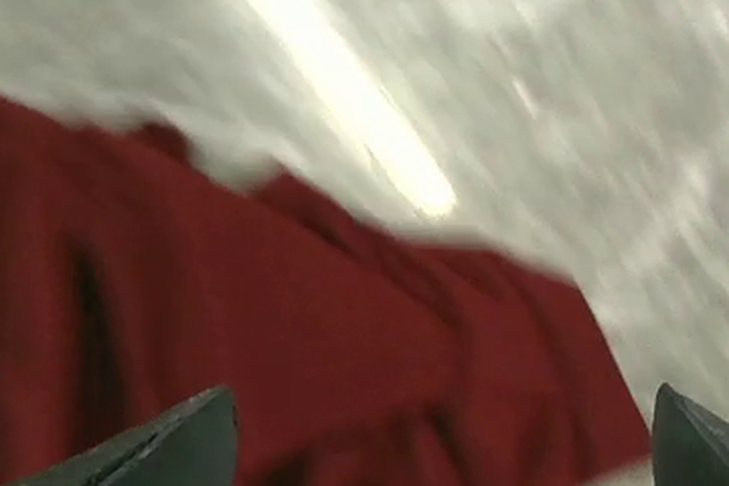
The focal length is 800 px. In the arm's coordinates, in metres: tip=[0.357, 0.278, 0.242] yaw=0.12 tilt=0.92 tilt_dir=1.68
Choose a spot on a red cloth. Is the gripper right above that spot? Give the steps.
Red cloth: at (432, 393)
Spot straight below the gripper: (451, 373)
Error right in the picture ≈ -0.008 m
Error up in the picture ≈ -0.009 m
Picture right, in the arm's axes = (cos(yaw), sin(yaw)) = (cos(0.12), sin(0.12)) = (0.993, 0.120)
Picture up, in the arm's axes = (-sin(yaw), cos(yaw)) = (-0.120, 0.993)
Move = error right × picture right + error up × picture up = -0.008 × (0.993, 0.120) + (-0.009) × (-0.120, 0.993) = (-0.007, -0.010) m
New position = tip + move = (0.357, 0.278) + (-0.007, -0.010) = (0.350, 0.268) m
Length of the move = √((-0.007)² + (-0.010)²) = 0.012 m
Lined up (within 0.02 m)? 0.012 < 0.02, so yes
